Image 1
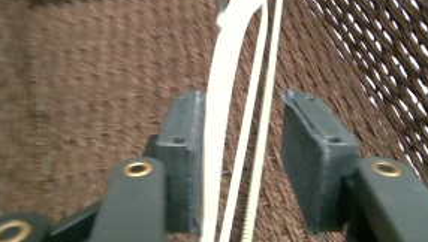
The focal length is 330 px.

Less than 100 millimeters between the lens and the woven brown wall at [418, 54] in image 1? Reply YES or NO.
NO
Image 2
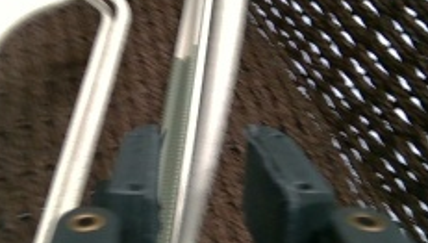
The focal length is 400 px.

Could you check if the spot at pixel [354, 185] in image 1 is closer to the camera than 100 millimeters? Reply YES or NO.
YES
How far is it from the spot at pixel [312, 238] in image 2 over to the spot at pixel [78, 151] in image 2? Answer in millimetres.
Close to 164 millimeters.
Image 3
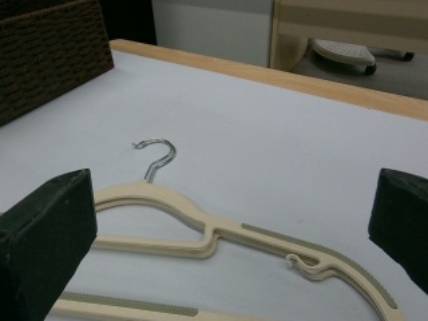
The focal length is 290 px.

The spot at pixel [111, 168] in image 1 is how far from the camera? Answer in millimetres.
217 millimeters or so.
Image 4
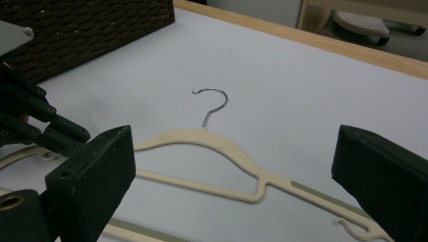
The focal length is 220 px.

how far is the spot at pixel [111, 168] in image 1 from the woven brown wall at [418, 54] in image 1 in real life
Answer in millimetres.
Approximately 218 millimeters.
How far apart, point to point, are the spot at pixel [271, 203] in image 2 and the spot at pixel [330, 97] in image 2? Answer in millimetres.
roughly 185 millimeters
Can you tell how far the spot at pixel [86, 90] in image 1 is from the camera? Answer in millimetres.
Around 240 millimeters.
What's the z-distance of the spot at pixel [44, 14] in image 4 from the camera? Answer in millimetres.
Looks like 307 millimeters.
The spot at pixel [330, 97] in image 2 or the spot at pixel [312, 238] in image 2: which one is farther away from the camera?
The spot at pixel [330, 97] in image 2, by depth.
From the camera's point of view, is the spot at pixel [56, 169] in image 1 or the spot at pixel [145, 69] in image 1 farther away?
Looks like the spot at pixel [145, 69] in image 1.
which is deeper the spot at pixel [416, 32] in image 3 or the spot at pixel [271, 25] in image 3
The spot at pixel [271, 25] in image 3 sits farther back.
